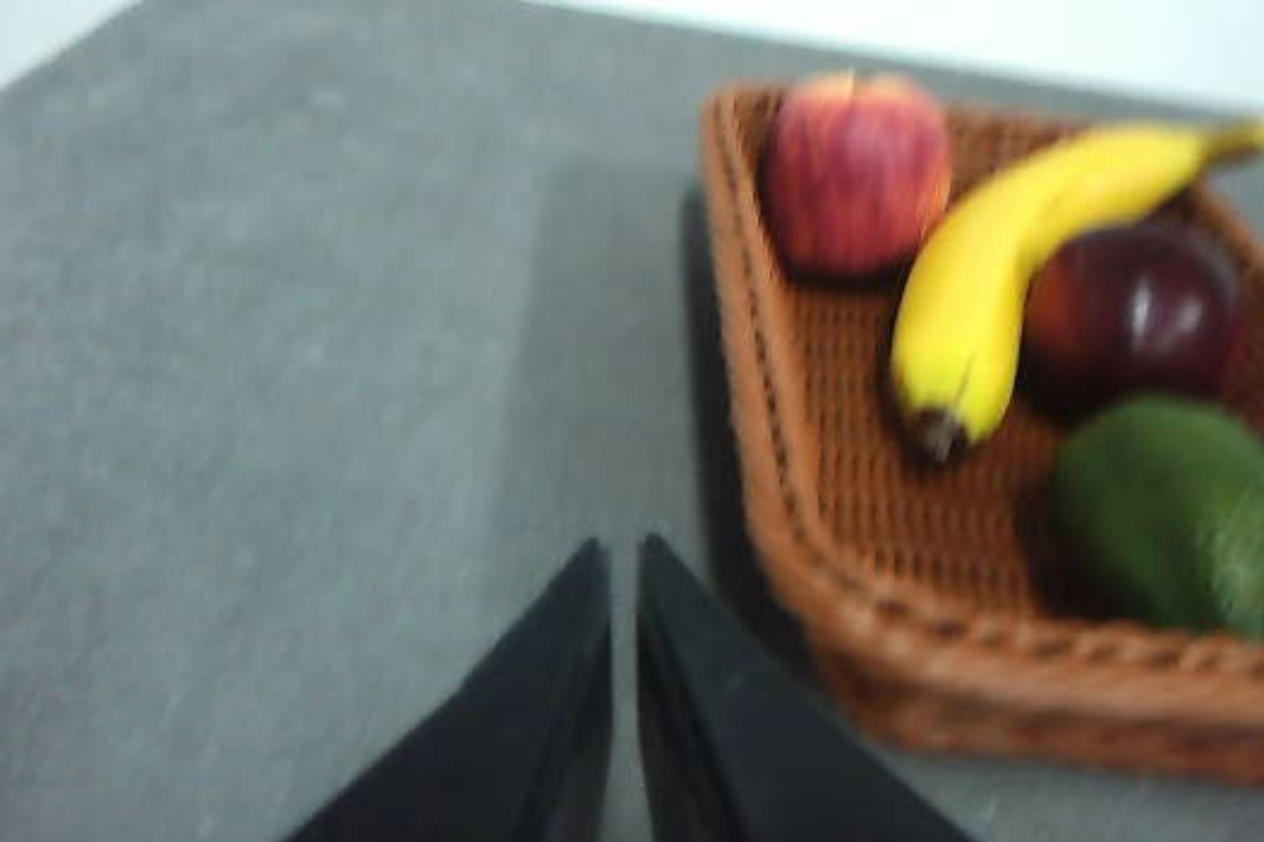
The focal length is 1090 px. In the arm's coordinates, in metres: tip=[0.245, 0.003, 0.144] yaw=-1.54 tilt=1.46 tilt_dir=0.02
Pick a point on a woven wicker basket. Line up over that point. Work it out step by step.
Woven wicker basket: at (799, 428)
Spot straight below the gripper: below the picture
Offset right in the picture ≈ 0.048 m
Offset up in the picture ≈ 0.122 m
Picture right, in the arm's axes = (cos(yaw), sin(yaw)) = (cos(-1.54), sin(-1.54)) = (0.031, -1.000)
Picture up, in the arm's axes = (-sin(yaw), cos(yaw)) = (1.000, 0.031)
Move = offset right × picture right + offset up × picture up = 0.048 × (0.031, -1.000) + 0.122 × (1.000, 0.031) = (0.123, -0.044) m
New position = tip + move = (0.245, 0.003) + (0.123, -0.044) = (0.368, -0.041) m
Length of the move = √(0.123² + (-0.044)²) = 0.131 m
Lined up already (within 0.02 m)? 0.131 ≥ 0.02, so no
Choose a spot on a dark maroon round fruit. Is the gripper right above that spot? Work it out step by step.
Dark maroon round fruit: at (1133, 310)
Spot straight below the gripper: below the picture
Offset right in the picture ≈ 0.160 m
Offset up in the picture ≈ 0.200 m
Picture right, in the arm's axes = (cos(yaw), sin(yaw)) = (cos(-1.54), sin(-1.54)) = (0.031, -1.000)
Picture up, in the arm's axes = (-sin(yaw), cos(yaw)) = (1.000, 0.031)
Move = offset right × picture right + offset up × picture up = 0.160 × (0.031, -1.000) + 0.200 × (1.000, 0.031) = (0.205, -0.154) m
New position = tip + move = (0.245, 0.003) + (0.205, -0.154) = (0.450, -0.151) m
Length of the move = √(0.205² + (-0.154)²) = 0.256 m
Lined up (within 0.02 m)? 0.256 ≥ 0.02, so no
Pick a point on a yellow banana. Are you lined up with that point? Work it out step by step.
Yellow banana: at (1008, 269)
Spot straight below the gripper: below the picture
Offset right in the picture ≈ 0.133 m
Offset up in the picture ≈ 0.232 m
Picture right, in the arm's axes = (cos(yaw), sin(yaw)) = (cos(-1.54), sin(-1.54)) = (0.031, -1.000)
Picture up, in the arm's axes = (-sin(yaw), cos(yaw)) = (1.000, 0.031)
Move = offset right × picture right + offset up × picture up = 0.133 × (0.031, -1.000) + 0.232 × (1.000, 0.031) = (0.236, -0.126) m
New position = tip + move = (0.245, 0.003) + (0.236, -0.126) = (0.481, -0.123) m
Length of the move = √(0.236² + (-0.126)²) = 0.268 m
Lined up (within 0.02 m)? 0.268 ≥ 0.02, so no
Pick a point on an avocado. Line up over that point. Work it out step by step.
Avocado: at (1188, 516)
Spot straight below the gripper: below the picture
Offset right in the picture ≈ 0.137 m
Offset up in the picture ≈ 0.108 m
Picture right, in the arm's axes = (cos(yaw), sin(yaw)) = (cos(-1.54), sin(-1.54)) = (0.031, -1.000)
Picture up, in the arm's axes = (-sin(yaw), cos(yaw)) = (1.000, 0.031)
Move = offset right × picture right + offset up × picture up = 0.137 × (0.031, -1.000) + 0.108 × (1.000, 0.031) = (0.112, -0.134) m
New position = tip + move = (0.245, 0.003) + (0.112, -0.134) = (0.357, -0.131) m
Length of the move = √(0.112² + (-0.134)²) = 0.175 m
Lined up already (within 0.02 m)? 0.175 ≥ 0.02, so no
